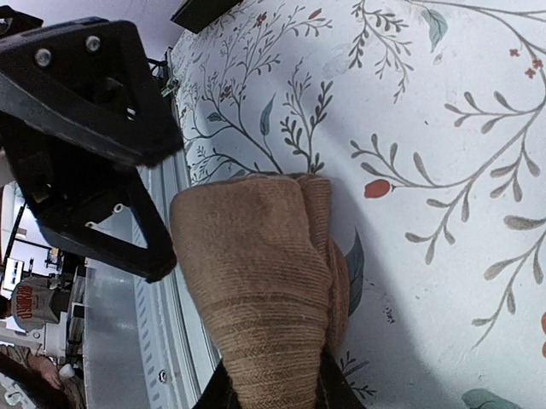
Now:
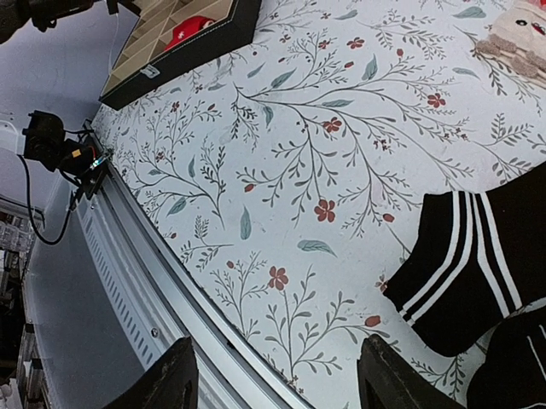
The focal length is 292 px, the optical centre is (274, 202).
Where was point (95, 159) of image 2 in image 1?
[161, 92]
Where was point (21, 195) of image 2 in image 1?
hidden
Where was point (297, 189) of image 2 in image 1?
[509, 237]
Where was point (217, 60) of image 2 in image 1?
out of view
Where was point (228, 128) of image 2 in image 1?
[343, 47]
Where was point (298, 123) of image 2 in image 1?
[514, 52]
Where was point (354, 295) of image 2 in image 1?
out of view
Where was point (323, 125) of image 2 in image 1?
out of view
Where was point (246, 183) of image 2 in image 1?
[371, 175]
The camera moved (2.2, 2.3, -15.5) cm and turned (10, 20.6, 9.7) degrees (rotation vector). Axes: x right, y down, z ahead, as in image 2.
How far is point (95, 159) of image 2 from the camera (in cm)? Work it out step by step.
Match in image 1: (161, 92)
Lens distortion: too large to triangulate
Depth by eye ≈ 45.2 cm
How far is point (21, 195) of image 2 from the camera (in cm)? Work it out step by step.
Match in image 1: hidden, so can't triangulate
Depth by eye ≈ 57.2 cm
